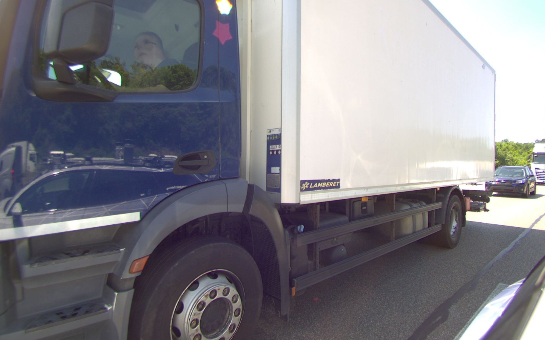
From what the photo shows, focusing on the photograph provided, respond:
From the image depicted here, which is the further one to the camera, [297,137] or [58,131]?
[297,137]

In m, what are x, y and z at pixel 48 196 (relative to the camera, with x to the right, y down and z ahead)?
(-1.11, 0.14, 1.42)

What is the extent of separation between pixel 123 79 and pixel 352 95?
216 centimetres

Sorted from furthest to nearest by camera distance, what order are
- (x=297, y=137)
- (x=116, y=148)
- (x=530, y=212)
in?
(x=530, y=212), (x=297, y=137), (x=116, y=148)

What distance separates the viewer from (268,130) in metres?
2.79

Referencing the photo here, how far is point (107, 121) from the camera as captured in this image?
158 cm

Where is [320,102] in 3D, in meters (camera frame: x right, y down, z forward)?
(0.47, -0.56, 2.56)

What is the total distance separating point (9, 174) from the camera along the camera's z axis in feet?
4.38

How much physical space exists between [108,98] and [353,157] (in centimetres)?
229

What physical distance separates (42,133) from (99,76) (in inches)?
18.0

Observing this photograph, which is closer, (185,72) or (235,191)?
(185,72)

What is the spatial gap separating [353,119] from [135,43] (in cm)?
224

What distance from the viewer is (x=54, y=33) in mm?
1441

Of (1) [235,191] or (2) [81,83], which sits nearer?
(2) [81,83]

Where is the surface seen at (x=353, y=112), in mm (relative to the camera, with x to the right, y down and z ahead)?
(884, -550, 2949)

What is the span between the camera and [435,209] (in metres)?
4.78

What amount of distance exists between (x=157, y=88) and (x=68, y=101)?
587mm

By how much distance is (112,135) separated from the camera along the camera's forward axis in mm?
1595

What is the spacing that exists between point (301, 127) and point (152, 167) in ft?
4.17

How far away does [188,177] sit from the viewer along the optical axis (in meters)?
1.86

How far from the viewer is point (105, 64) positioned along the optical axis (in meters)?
1.41

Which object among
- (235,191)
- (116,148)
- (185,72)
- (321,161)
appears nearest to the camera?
(116,148)

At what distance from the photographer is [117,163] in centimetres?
159
